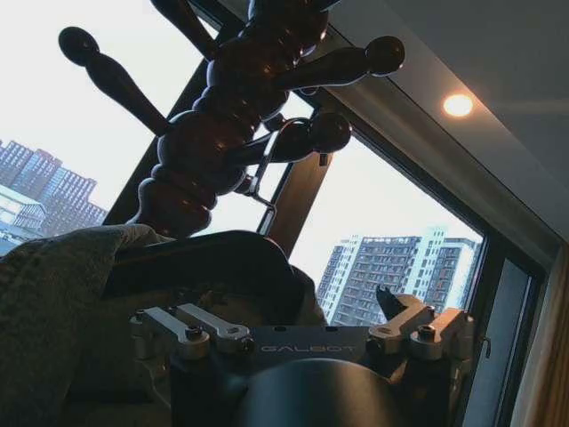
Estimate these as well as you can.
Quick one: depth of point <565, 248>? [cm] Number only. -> 203.1
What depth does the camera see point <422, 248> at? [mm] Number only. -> 1977
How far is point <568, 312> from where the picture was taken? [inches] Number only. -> 74.4
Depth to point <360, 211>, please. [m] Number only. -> 1.805
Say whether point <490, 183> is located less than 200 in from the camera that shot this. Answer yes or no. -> yes
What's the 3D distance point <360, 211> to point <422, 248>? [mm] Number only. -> 482
